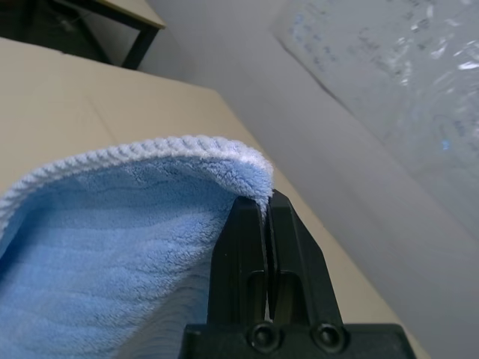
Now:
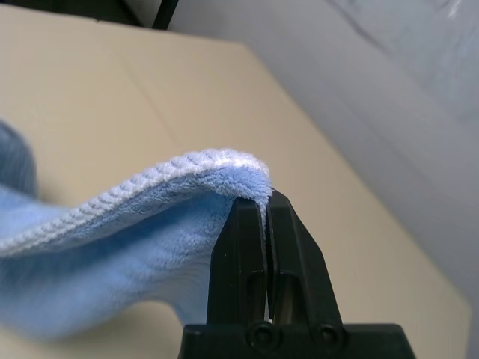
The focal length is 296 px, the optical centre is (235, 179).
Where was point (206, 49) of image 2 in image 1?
[179, 93]
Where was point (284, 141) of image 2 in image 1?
hidden
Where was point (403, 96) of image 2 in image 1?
[365, 153]
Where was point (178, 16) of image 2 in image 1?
[149, 59]
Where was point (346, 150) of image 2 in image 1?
[312, 201]
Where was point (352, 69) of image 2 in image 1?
[318, 124]
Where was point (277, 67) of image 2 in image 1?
[246, 116]
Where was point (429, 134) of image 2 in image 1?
[390, 190]
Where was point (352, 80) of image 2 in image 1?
[318, 134]
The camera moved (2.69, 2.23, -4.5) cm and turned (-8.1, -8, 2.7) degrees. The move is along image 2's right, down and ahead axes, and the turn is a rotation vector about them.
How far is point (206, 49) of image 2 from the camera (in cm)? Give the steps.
In image 1: (179, 93)
Lens distortion: small
Corrected for the turn = (179, 93) rotated by (8.1, 8, -2.7) degrees = (214, 49)
Shift in x = 214 - 206 = 8 px, too small to triangulate
Estimated depth ≈ 91.3 cm
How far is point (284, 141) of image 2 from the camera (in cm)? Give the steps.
In image 1: hidden, so can't triangulate
Estimated depth ≈ 80.6 cm
